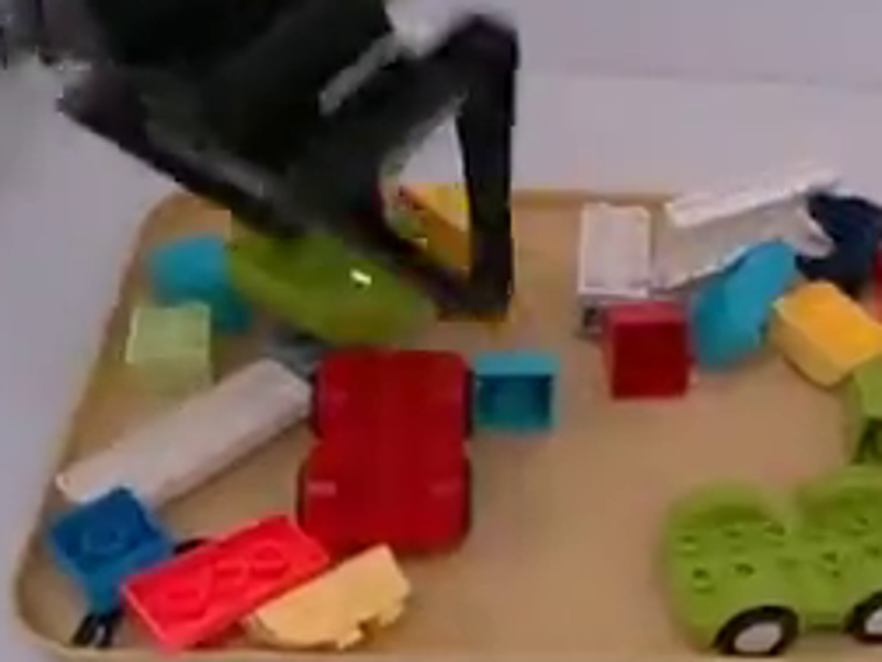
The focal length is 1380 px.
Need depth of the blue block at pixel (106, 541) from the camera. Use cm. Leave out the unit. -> 47
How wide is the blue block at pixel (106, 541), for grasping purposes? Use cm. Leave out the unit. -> 3
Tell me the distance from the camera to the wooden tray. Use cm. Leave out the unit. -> 50
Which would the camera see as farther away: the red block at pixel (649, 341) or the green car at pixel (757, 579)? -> red block
